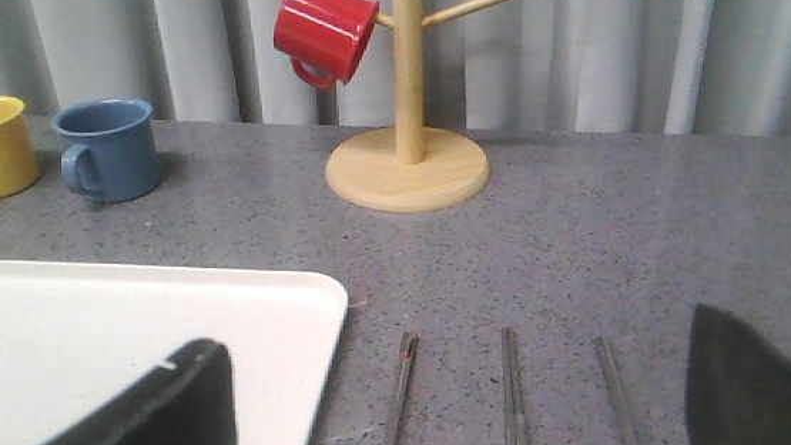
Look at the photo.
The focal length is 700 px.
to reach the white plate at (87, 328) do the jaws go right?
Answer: no
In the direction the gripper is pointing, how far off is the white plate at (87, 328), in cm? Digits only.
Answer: 29.4
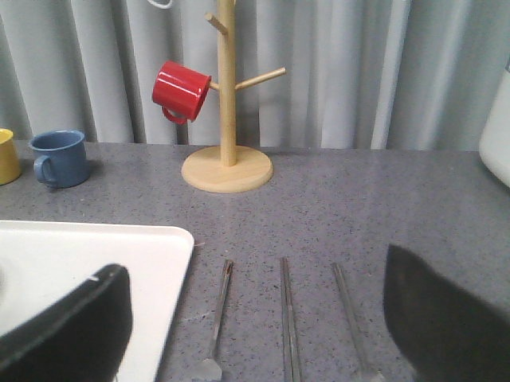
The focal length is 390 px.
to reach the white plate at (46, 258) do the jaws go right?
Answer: no
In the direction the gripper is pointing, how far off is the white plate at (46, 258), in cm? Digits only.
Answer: 29.5
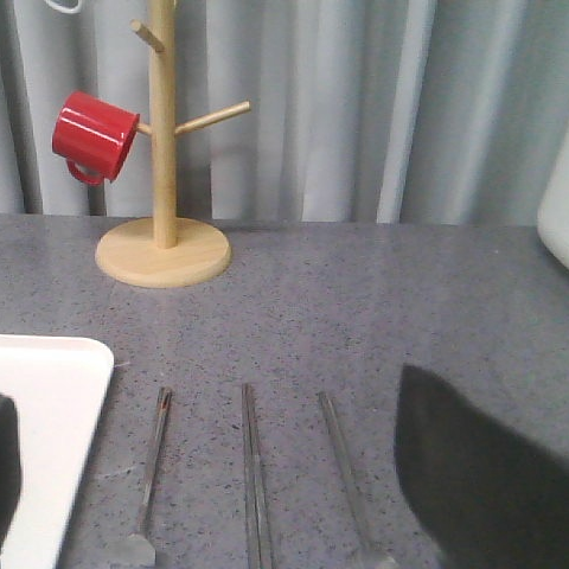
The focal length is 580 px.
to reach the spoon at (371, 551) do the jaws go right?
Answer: yes
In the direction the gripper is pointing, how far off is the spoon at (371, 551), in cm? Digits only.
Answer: 16.4
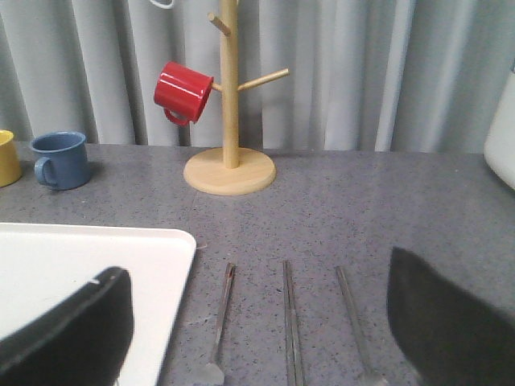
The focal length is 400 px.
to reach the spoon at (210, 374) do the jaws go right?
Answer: no
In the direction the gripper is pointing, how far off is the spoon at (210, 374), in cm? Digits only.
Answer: 16.1
